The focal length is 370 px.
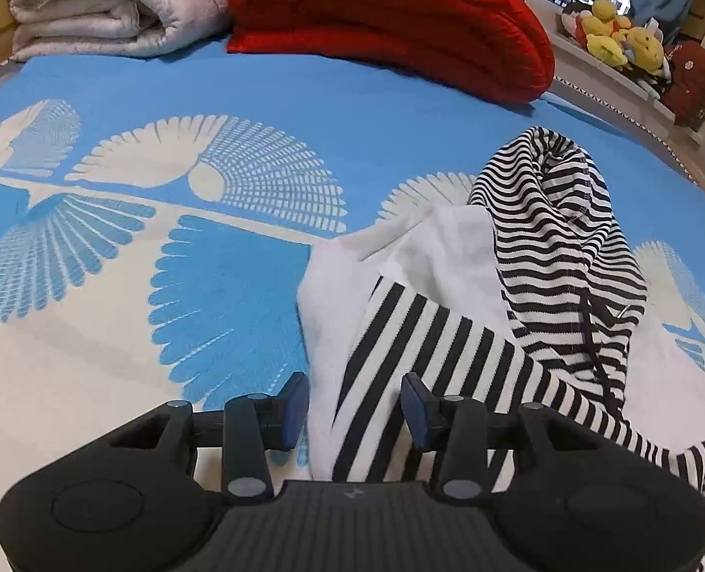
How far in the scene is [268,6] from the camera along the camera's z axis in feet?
1.483

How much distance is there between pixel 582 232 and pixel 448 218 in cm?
16.4

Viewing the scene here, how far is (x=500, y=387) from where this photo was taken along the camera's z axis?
204 millimetres

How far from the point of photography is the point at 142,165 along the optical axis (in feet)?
0.948

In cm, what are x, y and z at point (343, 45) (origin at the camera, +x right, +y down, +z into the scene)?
(-1.6, -39.3, 51.0)

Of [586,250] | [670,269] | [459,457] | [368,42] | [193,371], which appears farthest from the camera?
[368,42]

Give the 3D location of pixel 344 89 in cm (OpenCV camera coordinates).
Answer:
(-1.2, -26.9, 45.4)

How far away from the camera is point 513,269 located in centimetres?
27.7

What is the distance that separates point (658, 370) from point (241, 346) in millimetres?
366

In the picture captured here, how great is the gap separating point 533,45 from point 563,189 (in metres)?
0.327

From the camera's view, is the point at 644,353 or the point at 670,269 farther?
the point at 670,269

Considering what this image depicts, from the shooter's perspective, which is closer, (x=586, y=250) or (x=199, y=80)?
(x=586, y=250)

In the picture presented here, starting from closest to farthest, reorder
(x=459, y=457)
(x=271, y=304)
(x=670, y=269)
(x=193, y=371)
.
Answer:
(x=459, y=457)
(x=193, y=371)
(x=271, y=304)
(x=670, y=269)

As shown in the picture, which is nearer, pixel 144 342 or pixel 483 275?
pixel 144 342

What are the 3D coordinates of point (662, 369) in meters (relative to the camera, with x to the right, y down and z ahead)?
(0.305, 0.080, 0.259)

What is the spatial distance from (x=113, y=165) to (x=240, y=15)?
37.8 cm

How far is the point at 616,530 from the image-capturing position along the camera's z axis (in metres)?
0.039

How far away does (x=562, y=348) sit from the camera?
0.237m

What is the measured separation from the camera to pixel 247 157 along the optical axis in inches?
12.57

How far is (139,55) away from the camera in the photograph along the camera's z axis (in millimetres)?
454

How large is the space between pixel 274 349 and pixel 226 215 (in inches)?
4.70

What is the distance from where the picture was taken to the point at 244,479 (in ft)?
0.203

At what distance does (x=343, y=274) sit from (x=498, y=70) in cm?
52.4
